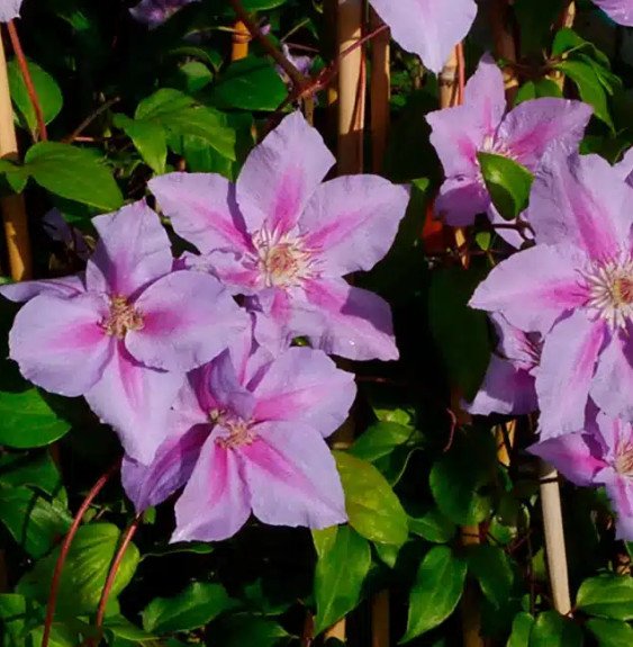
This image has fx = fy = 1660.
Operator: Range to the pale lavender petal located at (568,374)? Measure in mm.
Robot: 843 millimeters
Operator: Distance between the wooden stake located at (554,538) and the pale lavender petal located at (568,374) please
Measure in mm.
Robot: 214 millimeters
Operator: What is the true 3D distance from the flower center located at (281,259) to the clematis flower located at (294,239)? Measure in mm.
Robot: 18 millimeters
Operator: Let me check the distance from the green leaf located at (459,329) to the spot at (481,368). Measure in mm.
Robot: 26 millimeters
